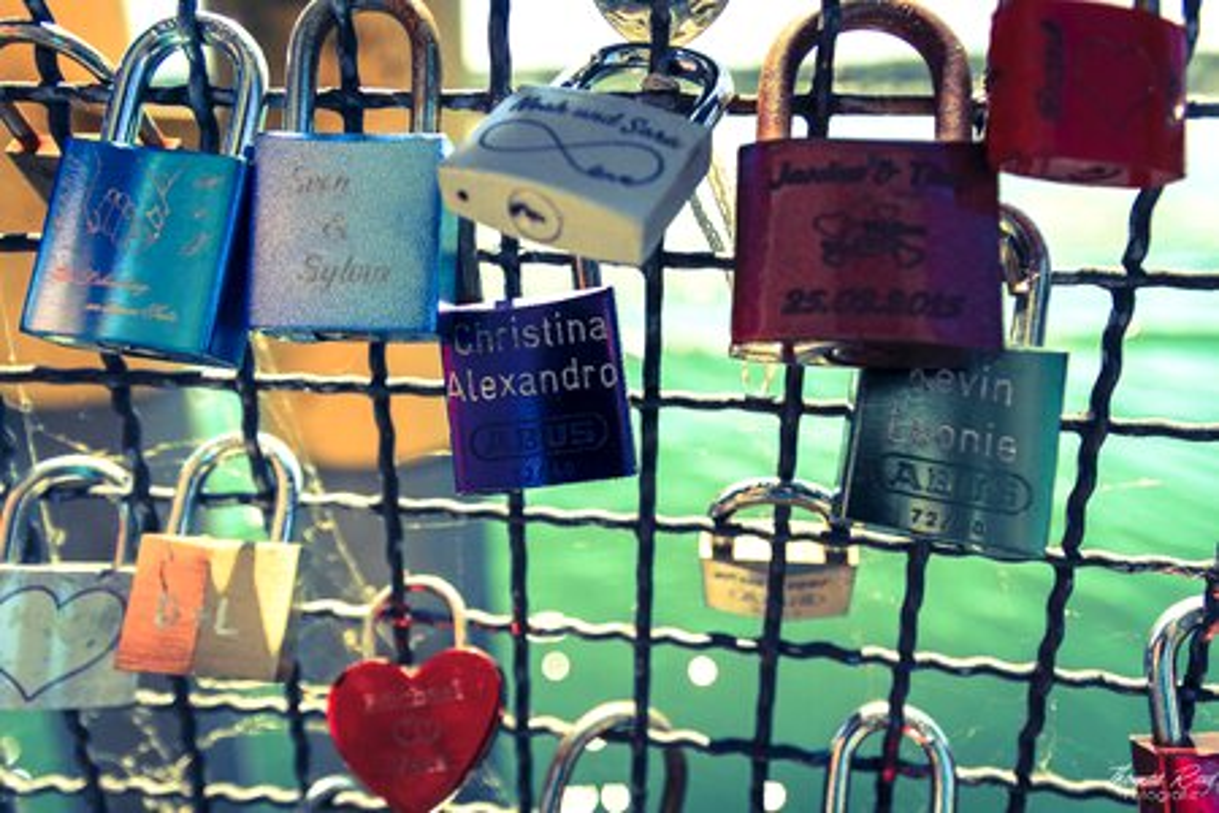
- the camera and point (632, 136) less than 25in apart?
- Yes
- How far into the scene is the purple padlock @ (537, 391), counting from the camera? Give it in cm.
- I'd estimate 30.9cm.
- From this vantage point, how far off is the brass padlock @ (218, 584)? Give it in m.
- 0.344m or so.
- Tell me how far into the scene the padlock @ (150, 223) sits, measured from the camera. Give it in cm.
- It's about 30.6cm away.
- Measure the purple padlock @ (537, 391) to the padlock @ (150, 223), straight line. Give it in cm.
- Around 8.2cm.
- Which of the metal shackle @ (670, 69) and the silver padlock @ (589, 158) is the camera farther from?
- It's the metal shackle.
